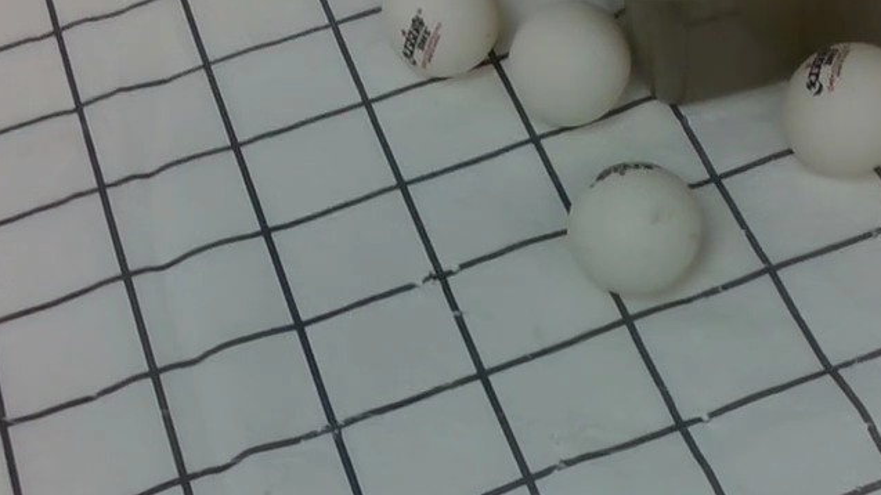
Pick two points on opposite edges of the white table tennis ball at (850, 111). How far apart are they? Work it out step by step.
True size: about 4.0 cm
Edges: (820, 51), (878, 167)
Size in the image = sqrt((878 - 820)^2 + (167 - 51)^2) = 130 px
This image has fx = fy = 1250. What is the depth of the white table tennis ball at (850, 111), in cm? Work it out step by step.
Depth = focal length * true size / size in the image = 1250 * 4.0 / 130 = 38.5 cm
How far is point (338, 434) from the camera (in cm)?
37.5
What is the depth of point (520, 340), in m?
0.385
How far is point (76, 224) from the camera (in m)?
0.421
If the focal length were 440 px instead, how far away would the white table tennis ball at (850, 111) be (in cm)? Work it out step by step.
Depth = focal length * true size / size in the image = 440 * 4.0 / 130 = 13.5 cm
